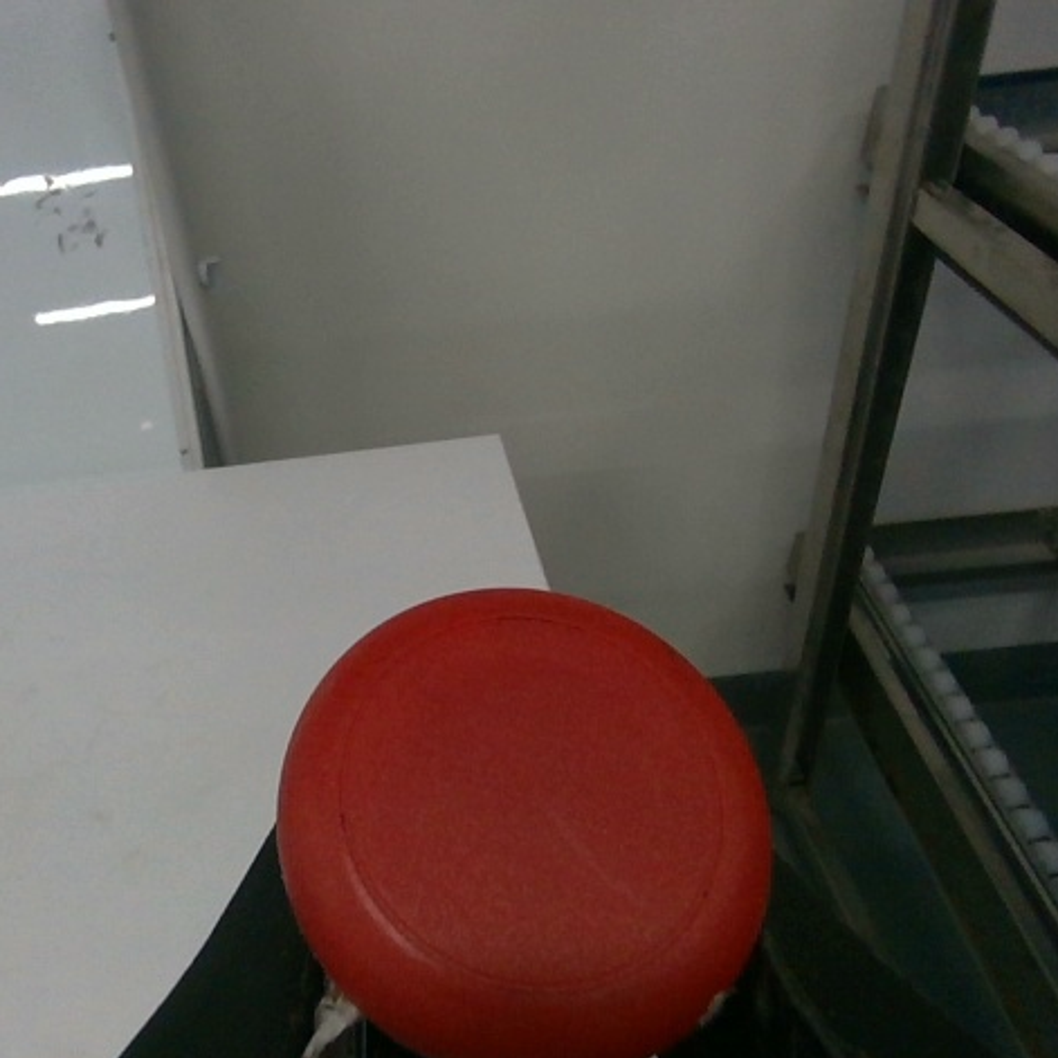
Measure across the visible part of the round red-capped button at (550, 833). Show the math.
True size ≈ 3.6 cm
Edges: (275, 833), (771, 833)
Size in the image = 771 − 275 = 496 px
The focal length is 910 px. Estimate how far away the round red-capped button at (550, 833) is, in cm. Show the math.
Distance from the camera = focal length × true size / size in the image = 910 × 3.6 / 496 = 6.6 cm
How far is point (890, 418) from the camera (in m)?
0.90
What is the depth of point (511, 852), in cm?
6.2
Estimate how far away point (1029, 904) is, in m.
0.82
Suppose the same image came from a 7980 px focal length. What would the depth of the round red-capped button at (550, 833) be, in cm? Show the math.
Distance from the camera = focal length × true size / size in the image = 7980 × 3.6 / 496 = 57.9 cm
